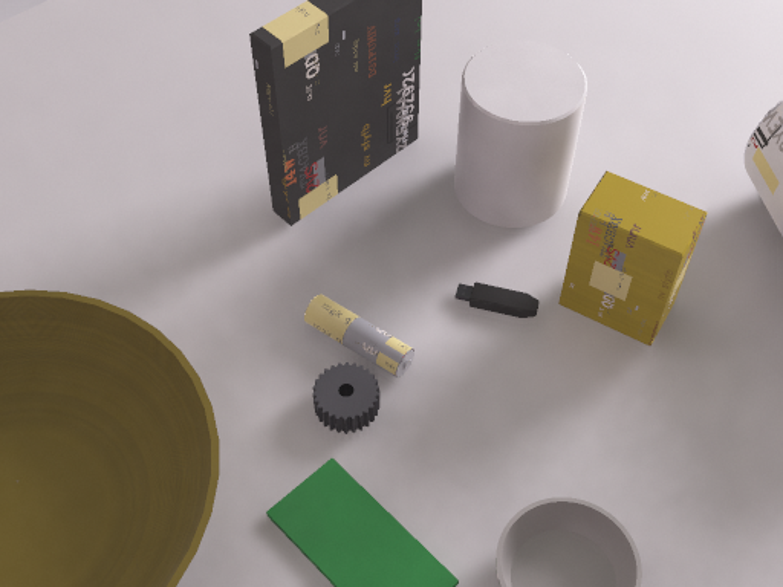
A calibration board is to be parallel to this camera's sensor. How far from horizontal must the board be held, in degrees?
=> Approximately 37°
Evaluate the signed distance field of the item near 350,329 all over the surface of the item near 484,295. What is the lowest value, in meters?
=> Approximately 0.037 metres
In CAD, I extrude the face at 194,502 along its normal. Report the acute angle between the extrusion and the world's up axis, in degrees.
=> Approximately 55°
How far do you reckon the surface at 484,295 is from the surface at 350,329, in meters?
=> Approximately 0.064 metres
